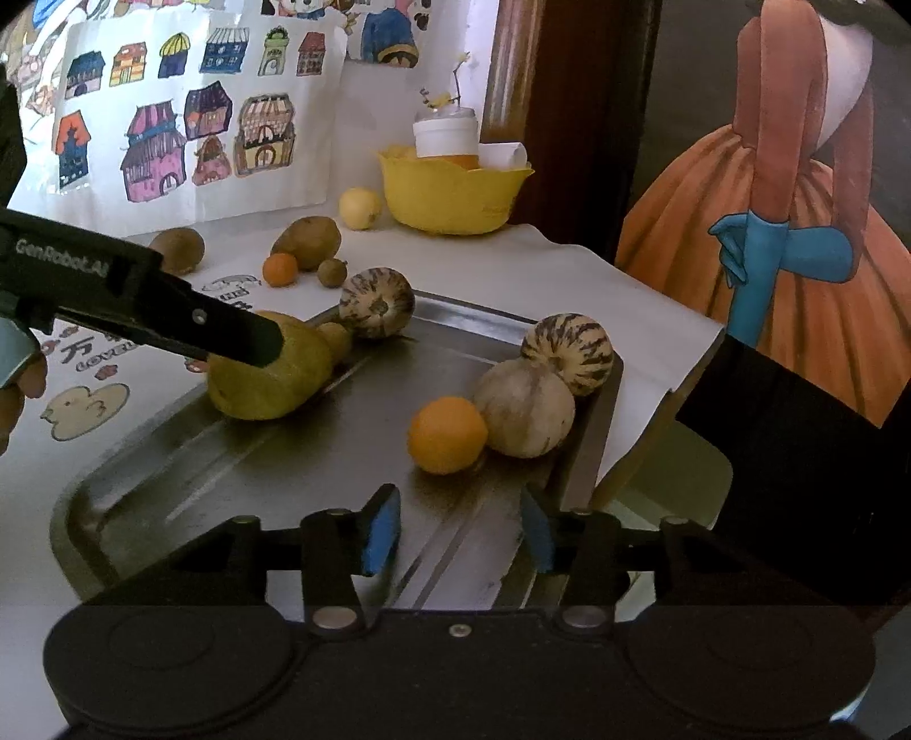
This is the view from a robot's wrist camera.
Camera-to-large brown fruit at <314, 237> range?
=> Approximately 36.1 cm.
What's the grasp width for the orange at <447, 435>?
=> Approximately 3.4 cm.
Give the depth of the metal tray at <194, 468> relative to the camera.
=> Approximately 17.6 cm.
